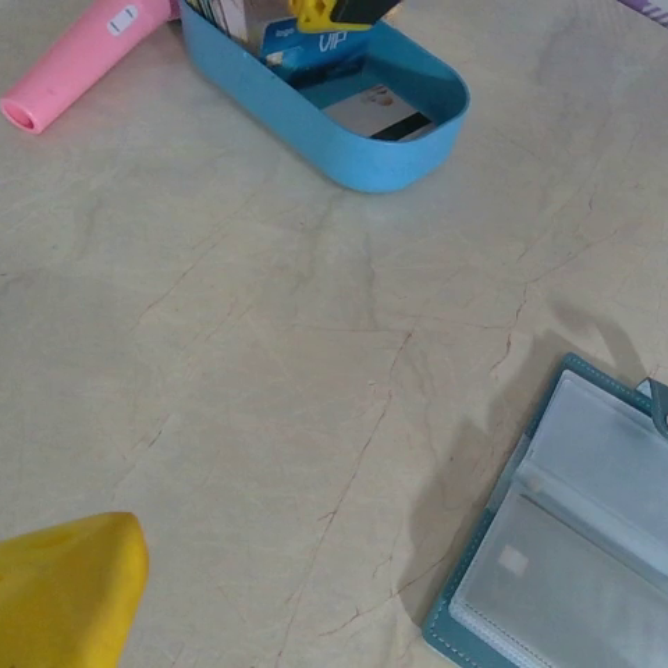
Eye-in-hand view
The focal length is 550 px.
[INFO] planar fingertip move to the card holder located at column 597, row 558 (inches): right by 3.1 / down by 4.4
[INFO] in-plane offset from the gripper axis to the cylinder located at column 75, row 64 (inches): left by 7.2 / up by 3.0
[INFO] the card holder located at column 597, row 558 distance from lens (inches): 9.0
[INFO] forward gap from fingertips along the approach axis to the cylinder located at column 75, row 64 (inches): 10.4
